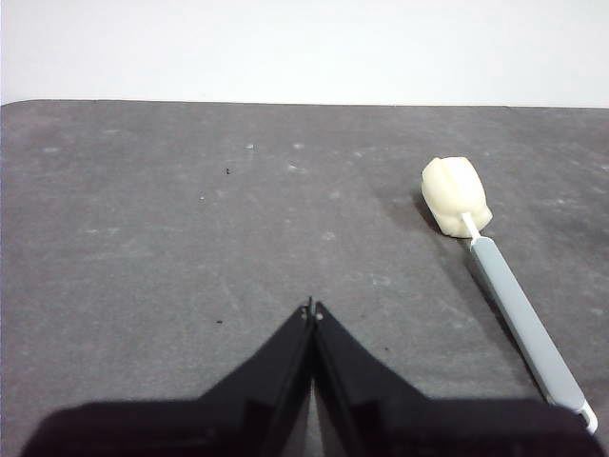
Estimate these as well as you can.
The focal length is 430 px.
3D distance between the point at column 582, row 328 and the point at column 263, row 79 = 584mm.
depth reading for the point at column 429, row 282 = 345mm.
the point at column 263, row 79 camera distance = 715mm.
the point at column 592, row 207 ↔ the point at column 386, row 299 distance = 309mm.
